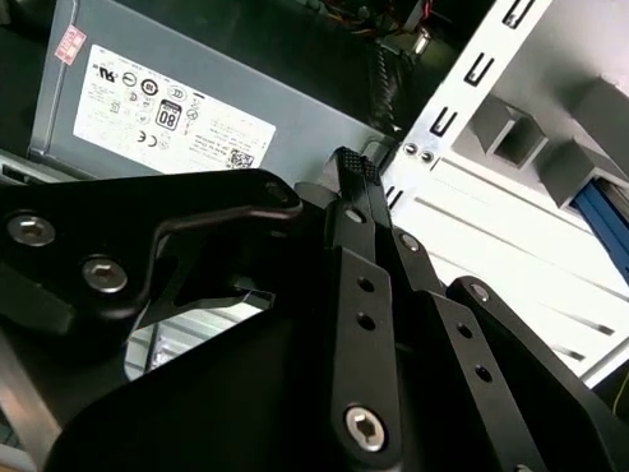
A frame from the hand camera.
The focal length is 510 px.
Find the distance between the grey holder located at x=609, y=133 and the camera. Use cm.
30.2cm.
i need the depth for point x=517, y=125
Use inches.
13.6in.
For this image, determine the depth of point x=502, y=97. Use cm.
34.6cm.
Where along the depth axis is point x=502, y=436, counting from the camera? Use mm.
72mm.
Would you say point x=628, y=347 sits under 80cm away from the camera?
Yes.
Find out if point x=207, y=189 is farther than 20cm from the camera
No.
